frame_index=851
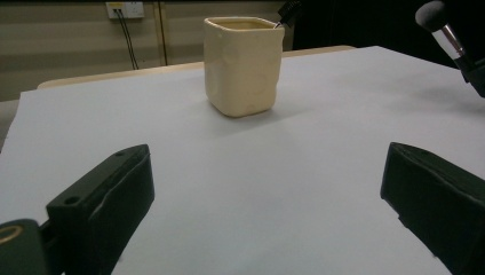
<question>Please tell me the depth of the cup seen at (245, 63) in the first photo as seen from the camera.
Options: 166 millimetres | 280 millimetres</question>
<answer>280 millimetres</answer>
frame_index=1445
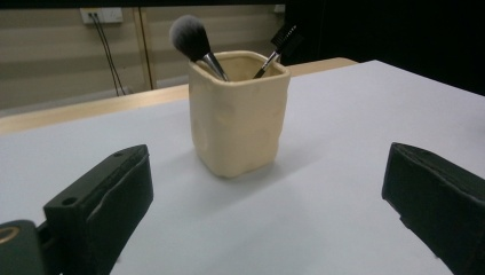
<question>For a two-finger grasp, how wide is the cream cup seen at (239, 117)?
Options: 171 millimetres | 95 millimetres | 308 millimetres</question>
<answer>95 millimetres</answer>
